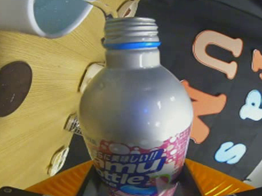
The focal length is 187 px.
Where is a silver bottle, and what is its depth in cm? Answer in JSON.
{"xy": [135, 110], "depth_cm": 8.6}
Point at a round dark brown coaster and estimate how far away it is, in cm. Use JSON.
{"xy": [9, 88], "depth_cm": 21.7}
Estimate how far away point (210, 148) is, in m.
0.887
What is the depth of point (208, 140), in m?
0.881
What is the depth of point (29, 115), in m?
0.312
